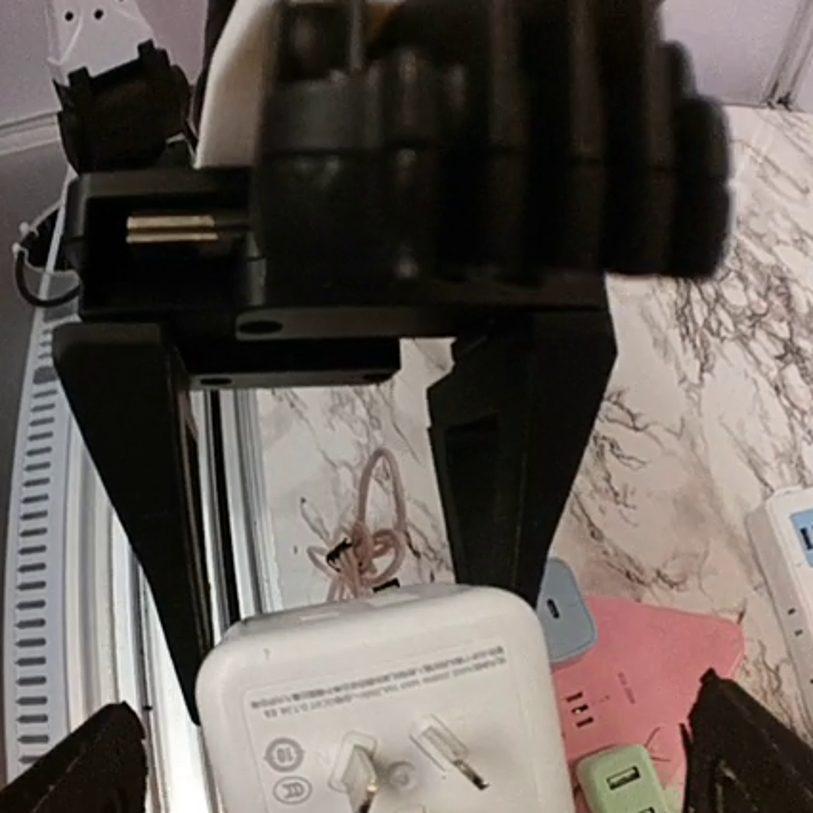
1. If a scanner read the photo column by column starting from the right, which would it reach first: the white charger at [383, 729] or the green charger at [620, 787]?
The green charger
2. Tallying items from right to left across the image, does the green charger at [620, 787] get tallied before the white charger at [383, 729]?
Yes
3. When painting this scene from back to front, would the white charger at [383, 729] be painted before the green charger at [620, 787]?
No
